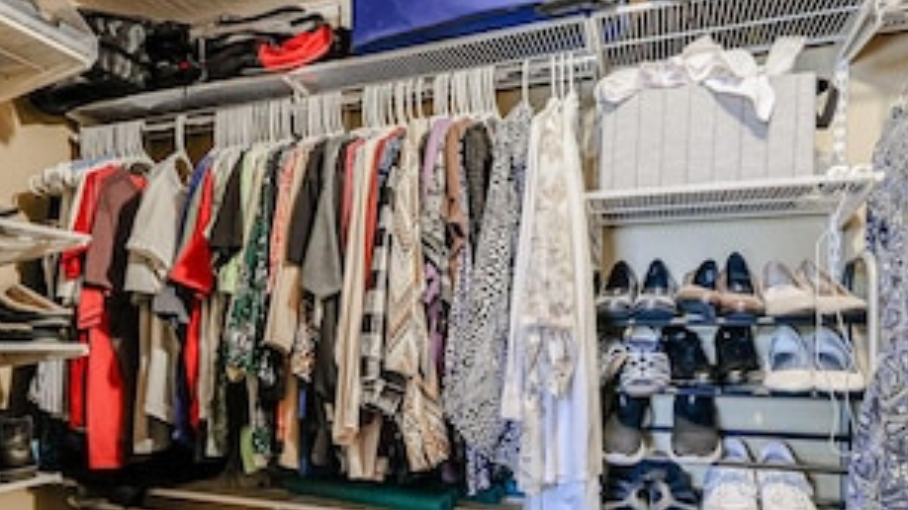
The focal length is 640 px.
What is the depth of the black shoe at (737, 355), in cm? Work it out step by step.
Opposite edges: (737, 324), (737, 385)
Physical size parallel to the image plane ≈ 12.9 cm
Size in pixels = 385 - 324 = 61 px
Distance from the camera = focal length * physical size / size in pixels = 640 * 12.9 / 61 = 135.3 cm
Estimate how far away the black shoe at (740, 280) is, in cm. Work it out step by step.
Opposite edges: (732, 252), (754, 316)
Physical size parallel to the image plane ≈ 14.7 cm
Size in pixels = sqrt((754 - 732)^2 + (316 - 252)^2) = 68 px
Distance from the camera = focal length * physical size / size in pixels = 640 * 14.7 / 68 = 138.4 cm
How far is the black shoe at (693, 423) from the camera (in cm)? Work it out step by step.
Opposite edges: (697, 393), (697, 461)
Physical size parallel to the image plane ≈ 14.5 cm
Size in pixels = 461 - 393 = 68 px
Distance from the camera = focal length * physical size / size in pixels = 640 * 14.5 / 68 = 136.5 cm
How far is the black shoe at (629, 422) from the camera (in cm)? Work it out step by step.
Opposite edges: (628, 393), (622, 464)
Physical size parallel to the image plane ≈ 15.0 cm
Size in pixels = sqrt((628 - 622)^2 + (464 - 393)^2) = 71 px
Distance from the camera = focal length * physical size / size in pixels = 640 * 15.0 / 71 = 135.2 cm
